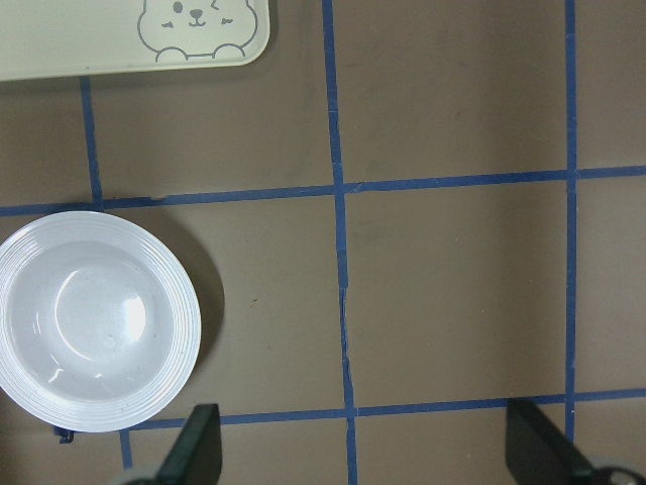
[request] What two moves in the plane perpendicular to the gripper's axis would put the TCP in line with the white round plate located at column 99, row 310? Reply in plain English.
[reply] To center the white round plate located at column 99, row 310 on the tool axis, the gripper moves 24.9 cm left and 5.0 cm down.
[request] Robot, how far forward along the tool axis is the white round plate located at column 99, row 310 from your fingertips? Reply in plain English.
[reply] 32.5 cm in the pointing direction.
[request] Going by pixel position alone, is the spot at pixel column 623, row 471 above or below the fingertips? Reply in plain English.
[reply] The spot at pixel column 623, row 471 appears below the fingertips in the camera image.
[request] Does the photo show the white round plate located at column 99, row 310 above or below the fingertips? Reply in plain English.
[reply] The white round plate located at column 99, row 310 appears above the fingertips in the photo.
